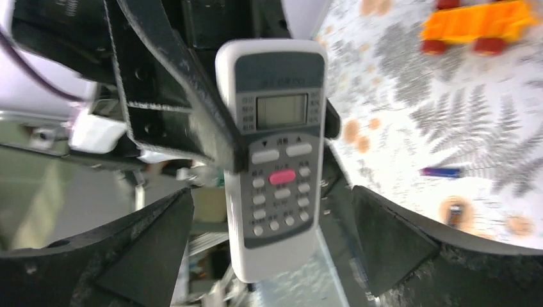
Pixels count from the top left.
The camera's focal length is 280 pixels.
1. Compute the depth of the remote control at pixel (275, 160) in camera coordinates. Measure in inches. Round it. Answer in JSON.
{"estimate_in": 5}
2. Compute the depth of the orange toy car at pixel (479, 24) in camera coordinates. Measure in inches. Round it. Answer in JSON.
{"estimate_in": 11}
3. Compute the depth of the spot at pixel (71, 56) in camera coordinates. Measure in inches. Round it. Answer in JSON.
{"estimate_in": 8}
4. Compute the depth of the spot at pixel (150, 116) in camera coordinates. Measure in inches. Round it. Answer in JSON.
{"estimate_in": 6}
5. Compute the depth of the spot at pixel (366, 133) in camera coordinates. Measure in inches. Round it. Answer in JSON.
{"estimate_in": 17}
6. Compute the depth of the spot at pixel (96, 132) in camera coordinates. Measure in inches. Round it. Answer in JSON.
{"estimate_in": 15}
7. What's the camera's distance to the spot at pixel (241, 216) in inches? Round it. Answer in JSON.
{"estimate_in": 6}
